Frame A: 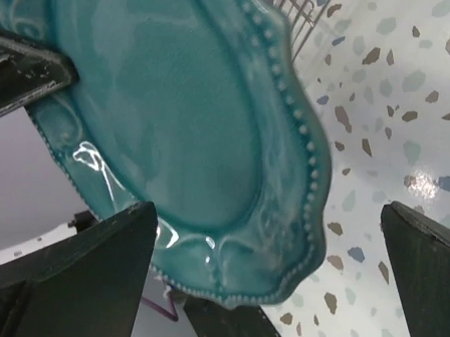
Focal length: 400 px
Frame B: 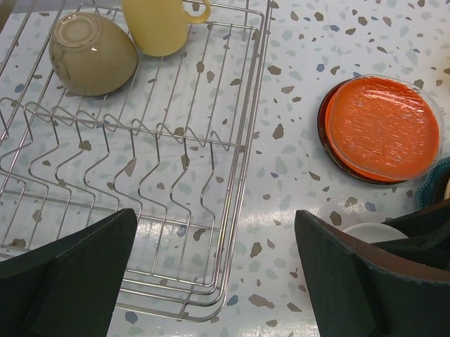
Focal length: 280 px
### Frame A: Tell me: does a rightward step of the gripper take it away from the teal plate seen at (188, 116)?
Yes

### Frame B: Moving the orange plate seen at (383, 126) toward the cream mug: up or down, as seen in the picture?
Up

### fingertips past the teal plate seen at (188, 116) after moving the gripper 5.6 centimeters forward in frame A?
Yes

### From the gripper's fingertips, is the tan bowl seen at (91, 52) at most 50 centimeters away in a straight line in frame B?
Yes

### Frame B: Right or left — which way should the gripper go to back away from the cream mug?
Right

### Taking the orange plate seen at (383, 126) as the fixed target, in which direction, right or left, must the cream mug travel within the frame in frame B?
Right

